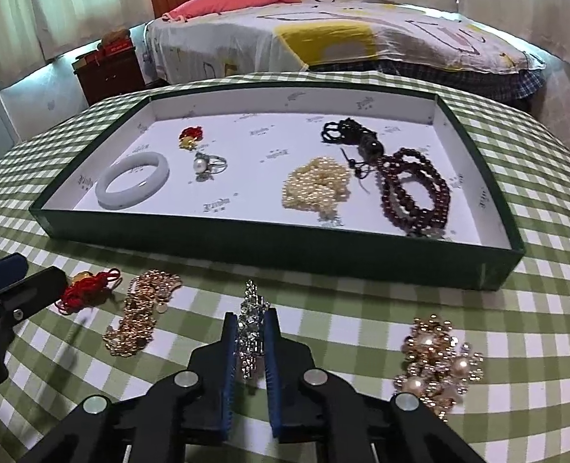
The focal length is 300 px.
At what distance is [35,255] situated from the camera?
0.176 m

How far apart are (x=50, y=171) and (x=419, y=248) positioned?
0.383 metres

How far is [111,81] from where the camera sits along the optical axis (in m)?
1.579

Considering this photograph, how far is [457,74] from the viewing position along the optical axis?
25.23 inches

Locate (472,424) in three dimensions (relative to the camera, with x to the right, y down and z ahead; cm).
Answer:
(8.6, 8.1, 8.9)

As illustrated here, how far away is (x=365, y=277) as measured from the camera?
0.481ft

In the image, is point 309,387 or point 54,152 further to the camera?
point 54,152

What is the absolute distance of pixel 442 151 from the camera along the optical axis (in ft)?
0.754

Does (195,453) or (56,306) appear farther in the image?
(56,306)

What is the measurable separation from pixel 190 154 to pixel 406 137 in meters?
0.195

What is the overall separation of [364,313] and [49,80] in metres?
2.597

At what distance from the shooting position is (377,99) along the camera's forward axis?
0.865 ft

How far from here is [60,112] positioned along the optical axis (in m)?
1.740

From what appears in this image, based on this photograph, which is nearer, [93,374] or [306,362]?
[306,362]

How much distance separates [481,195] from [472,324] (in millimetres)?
87

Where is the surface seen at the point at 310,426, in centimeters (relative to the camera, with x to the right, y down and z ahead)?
(0.8, 4.6, 6.0)

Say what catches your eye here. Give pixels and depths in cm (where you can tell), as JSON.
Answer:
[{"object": "silver crystal brooch", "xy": [251, 327], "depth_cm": 11.7}, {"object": "red-and-gold charm", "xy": [191, 135], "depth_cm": 26.0}, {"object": "green tray", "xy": [257, 250], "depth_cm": 14.5}, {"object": "pearl ring", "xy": [206, 167]}, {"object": "jade bangle", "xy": [132, 179]}]

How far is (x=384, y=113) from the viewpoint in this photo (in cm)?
27.1
